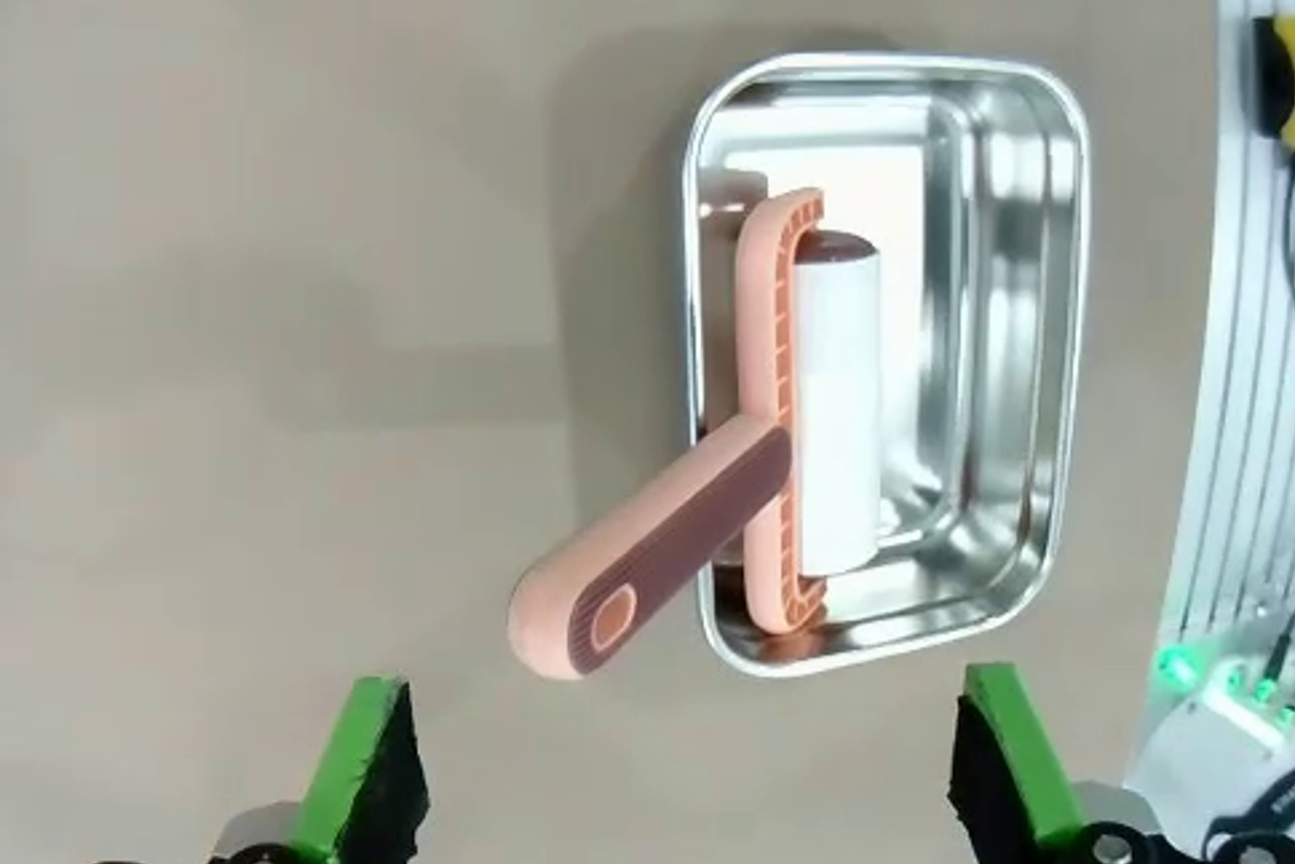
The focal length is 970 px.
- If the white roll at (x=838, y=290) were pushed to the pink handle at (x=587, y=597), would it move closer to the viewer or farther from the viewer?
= closer
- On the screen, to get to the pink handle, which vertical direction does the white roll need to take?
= down
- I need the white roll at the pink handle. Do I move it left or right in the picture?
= left
